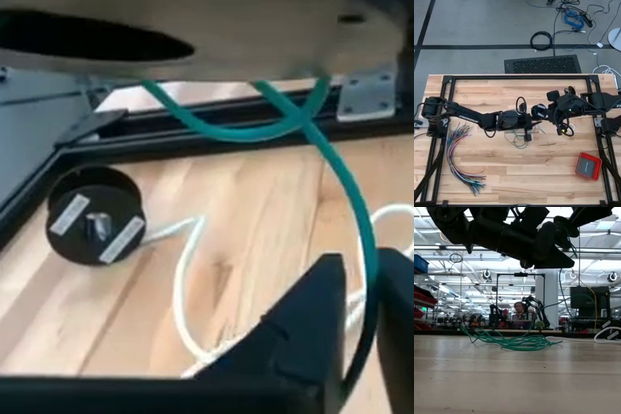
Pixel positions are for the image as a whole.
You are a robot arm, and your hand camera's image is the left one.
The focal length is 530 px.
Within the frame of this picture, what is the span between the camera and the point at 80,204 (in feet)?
1.290

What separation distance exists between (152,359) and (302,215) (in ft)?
0.474

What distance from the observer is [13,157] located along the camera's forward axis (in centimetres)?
252.3

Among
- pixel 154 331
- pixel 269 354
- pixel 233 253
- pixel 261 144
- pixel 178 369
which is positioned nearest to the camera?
pixel 269 354

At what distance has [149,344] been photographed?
1.125ft

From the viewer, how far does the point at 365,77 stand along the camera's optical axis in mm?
475

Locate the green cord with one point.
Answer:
(362, 220)

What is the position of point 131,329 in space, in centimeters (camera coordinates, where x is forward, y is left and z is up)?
(35.9, 4.6, -7.9)

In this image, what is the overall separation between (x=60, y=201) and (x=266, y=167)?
0.167 m

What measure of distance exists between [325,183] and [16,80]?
3.330 meters

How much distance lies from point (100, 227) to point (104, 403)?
0.372 metres

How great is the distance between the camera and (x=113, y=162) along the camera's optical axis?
1.791 ft

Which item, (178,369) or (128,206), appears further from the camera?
(128,206)

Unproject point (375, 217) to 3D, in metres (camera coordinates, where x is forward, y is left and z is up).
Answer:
(0.359, -0.119, -0.008)

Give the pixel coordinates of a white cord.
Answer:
[182,276]

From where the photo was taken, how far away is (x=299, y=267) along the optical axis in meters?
0.350

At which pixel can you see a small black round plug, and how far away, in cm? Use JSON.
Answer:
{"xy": [96, 215], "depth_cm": 39.8}

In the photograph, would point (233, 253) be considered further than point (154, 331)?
Yes

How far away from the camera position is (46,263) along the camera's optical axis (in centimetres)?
45.1

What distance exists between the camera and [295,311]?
7.4 centimetres
